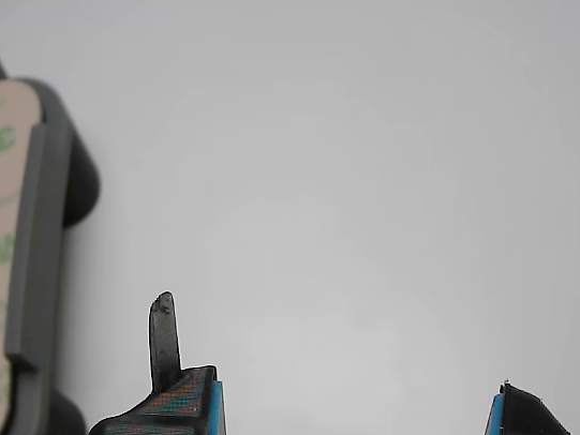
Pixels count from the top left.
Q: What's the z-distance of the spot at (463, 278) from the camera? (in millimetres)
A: 295 mm or so.
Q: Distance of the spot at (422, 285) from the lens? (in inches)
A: Roughly 11.6 in.
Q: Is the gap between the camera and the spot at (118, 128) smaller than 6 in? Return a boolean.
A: false
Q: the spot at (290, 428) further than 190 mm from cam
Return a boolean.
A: true
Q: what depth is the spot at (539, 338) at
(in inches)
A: 11.1 in, roughly.
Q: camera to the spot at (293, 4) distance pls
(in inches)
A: The spot at (293, 4) sits about 14.5 in away.
